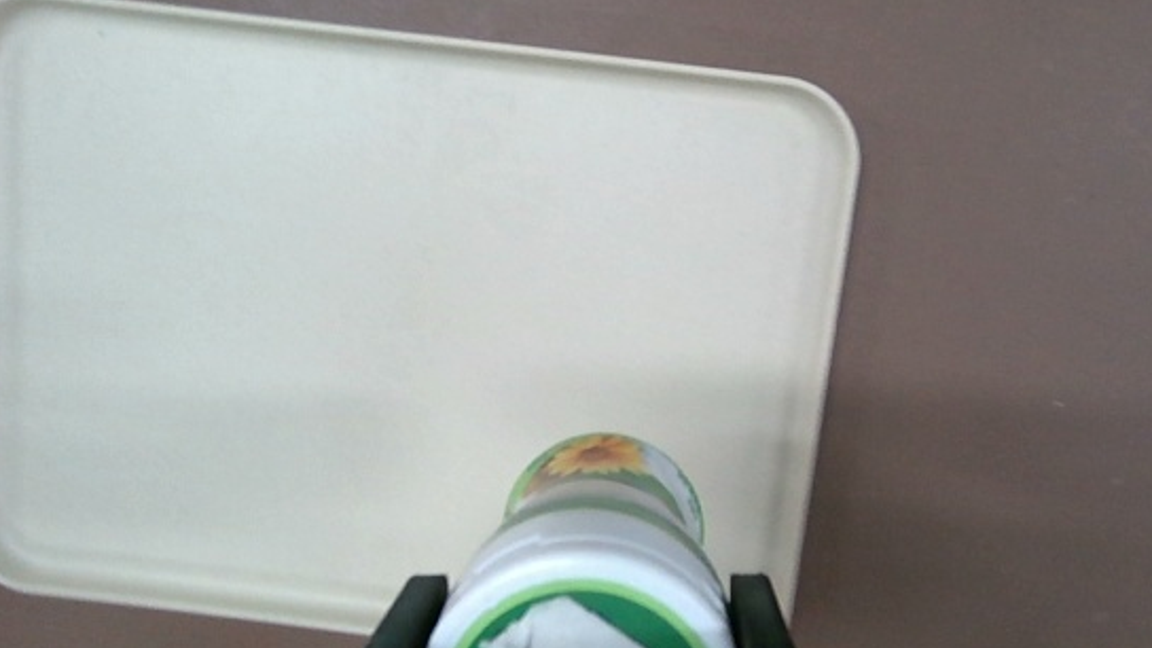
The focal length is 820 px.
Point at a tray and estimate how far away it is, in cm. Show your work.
Location: (297, 274)
Edges: (345, 630), (415, 37)
Size in pixels = √((415 − 345)² + (630 − 37)²) = 597 px
Real size ≈ 27.2 cm
Distance = focal length × real size / size in pixels = 820 × 27.2 / 597 = 37.4 cm
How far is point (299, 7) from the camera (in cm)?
34.9
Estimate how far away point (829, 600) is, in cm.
38.0
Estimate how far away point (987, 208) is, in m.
0.354
